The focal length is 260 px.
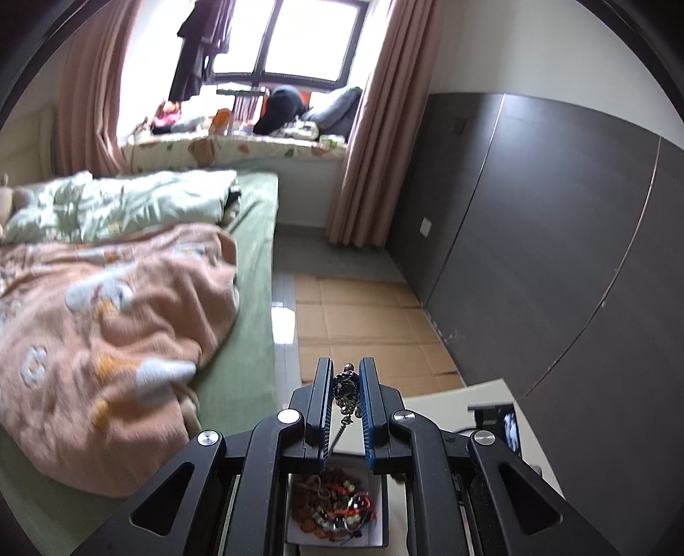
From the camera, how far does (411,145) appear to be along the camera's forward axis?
138.2 centimetres

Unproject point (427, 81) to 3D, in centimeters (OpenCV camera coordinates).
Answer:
(49.6, -128.7, 111.9)

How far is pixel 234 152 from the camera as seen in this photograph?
1305 mm

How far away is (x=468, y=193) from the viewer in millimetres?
1039

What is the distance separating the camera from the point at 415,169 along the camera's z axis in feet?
4.876

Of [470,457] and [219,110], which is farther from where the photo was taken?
[219,110]

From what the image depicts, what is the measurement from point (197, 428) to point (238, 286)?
0.340 m

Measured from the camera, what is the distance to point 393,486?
27.7 centimetres

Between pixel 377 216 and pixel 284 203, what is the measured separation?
2.012 feet

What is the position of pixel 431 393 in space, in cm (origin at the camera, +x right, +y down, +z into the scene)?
(34.7, 37.7, 95.3)

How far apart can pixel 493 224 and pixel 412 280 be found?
0.669 m

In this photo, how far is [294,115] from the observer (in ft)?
5.203

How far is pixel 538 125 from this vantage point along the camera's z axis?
603 millimetres

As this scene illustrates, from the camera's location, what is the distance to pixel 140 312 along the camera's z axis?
0.305 metres

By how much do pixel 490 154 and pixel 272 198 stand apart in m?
0.964

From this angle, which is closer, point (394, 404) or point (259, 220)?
point (394, 404)

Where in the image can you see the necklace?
(347,391)

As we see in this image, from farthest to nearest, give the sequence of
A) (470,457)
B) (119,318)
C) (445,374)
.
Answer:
(445,374), (119,318), (470,457)

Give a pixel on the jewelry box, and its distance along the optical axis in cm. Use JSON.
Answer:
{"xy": [336, 509], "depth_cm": 21.8}
